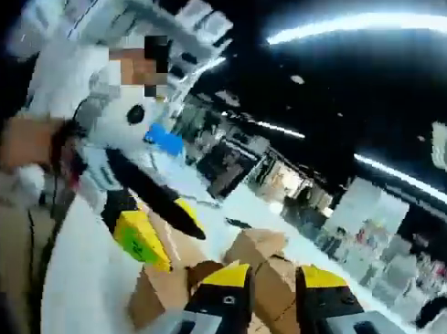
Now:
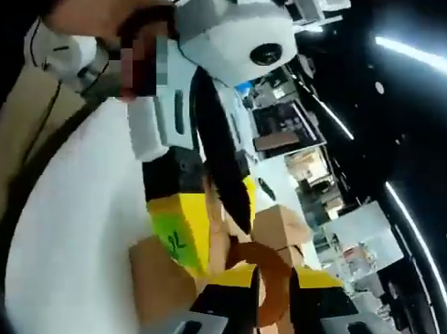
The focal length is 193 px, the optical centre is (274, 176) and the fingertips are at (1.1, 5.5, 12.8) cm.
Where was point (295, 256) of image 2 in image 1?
[280, 265]
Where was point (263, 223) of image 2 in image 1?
[238, 250]
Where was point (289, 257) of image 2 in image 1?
[272, 269]
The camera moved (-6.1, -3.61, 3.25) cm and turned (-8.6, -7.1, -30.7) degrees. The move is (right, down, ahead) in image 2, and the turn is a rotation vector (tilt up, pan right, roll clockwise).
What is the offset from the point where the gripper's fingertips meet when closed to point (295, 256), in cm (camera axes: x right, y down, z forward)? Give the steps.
Match in image 1: (280, 265)
Lens distortion: too large to triangulate
Depth by eye ≈ 32.5 cm
Right of the camera ≈ 3.9 cm
Down from the camera ≈ 14.5 cm
Offset = (right, down, depth) - fingertips = (3.9, 14.5, 32.5) - (1.1, 5.5, 12.8) = (2.8, 9.0, 19.7) cm
Between the fingers? no
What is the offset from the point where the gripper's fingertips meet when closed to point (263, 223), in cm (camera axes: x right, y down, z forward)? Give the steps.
Match in image 1: (238, 250)
Lens distortion: too large to triangulate
Depth by eye ≈ 37.3 cm
Right of the camera ≈ -2.0 cm
Down from the camera ≈ 9.2 cm
Offset = (right, down, depth) - fingertips = (-2.0, 9.2, 37.3) - (1.1, 5.5, 12.8) = (-3.1, 3.7, 24.5) cm
Between the fingers? no
